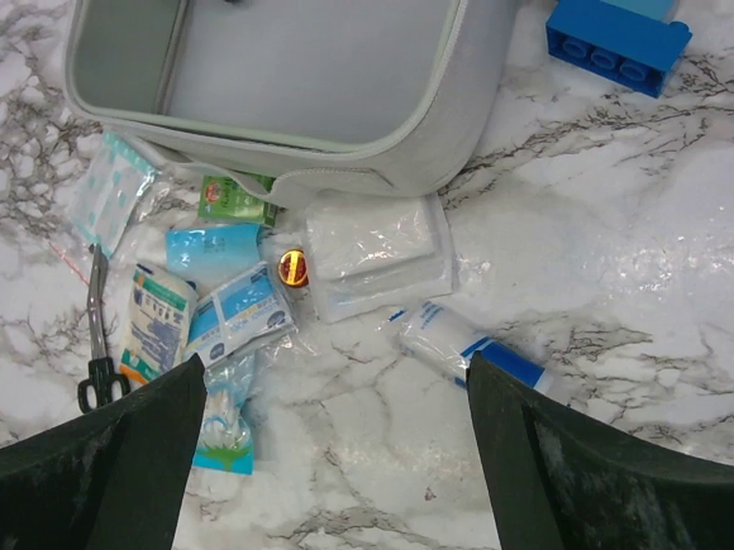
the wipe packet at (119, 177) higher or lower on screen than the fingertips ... higher
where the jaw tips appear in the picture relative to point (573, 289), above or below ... below
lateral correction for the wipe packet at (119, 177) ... left
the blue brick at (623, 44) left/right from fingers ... right by 14 cm
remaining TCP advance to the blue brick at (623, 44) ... 17 cm
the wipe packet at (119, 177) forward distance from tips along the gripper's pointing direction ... 26 cm
